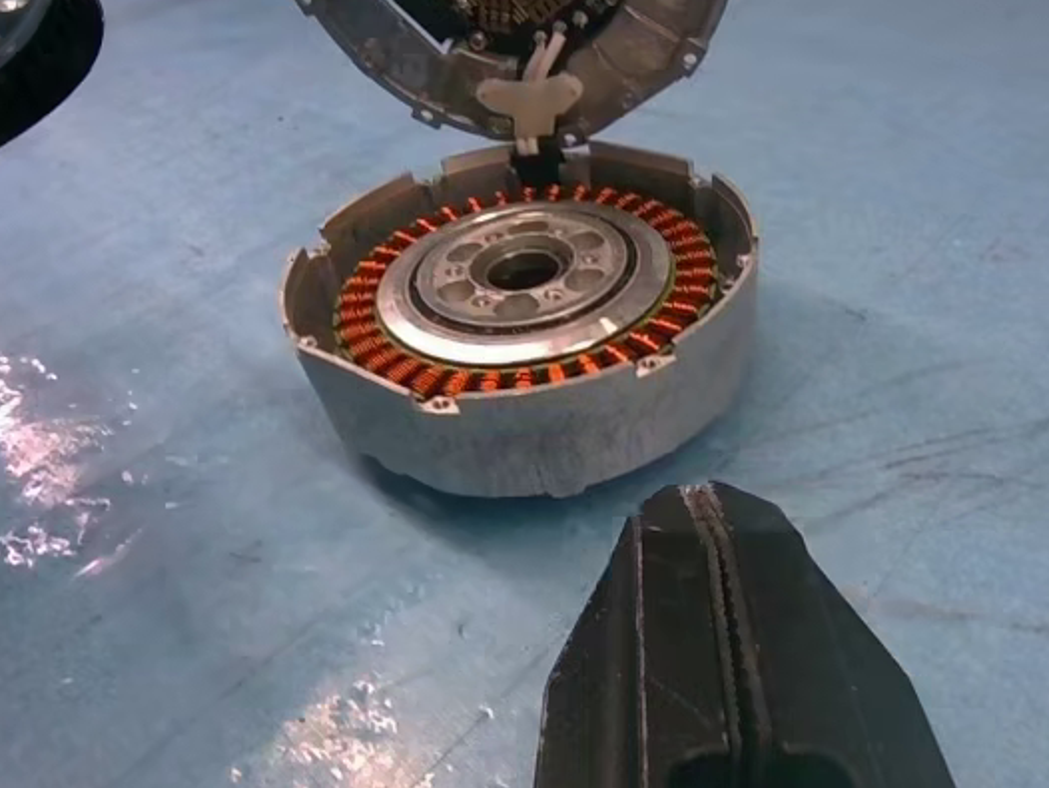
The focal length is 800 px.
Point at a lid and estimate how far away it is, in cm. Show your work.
Location: (525, 42)
Edge pixels: (342, 47), (706, 47)
Apparent span = 706 - 342 = 364 px
Physical span ≈ 8.4 cm
Distance from the camera = focal length · physical span / apparent span = 800 · 8.4 / 364 = 18.5 cm
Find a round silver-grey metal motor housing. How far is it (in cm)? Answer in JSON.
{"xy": [553, 439], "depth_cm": 13.7}
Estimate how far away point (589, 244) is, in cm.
17.3
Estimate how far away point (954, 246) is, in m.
0.21
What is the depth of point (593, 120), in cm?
19.0
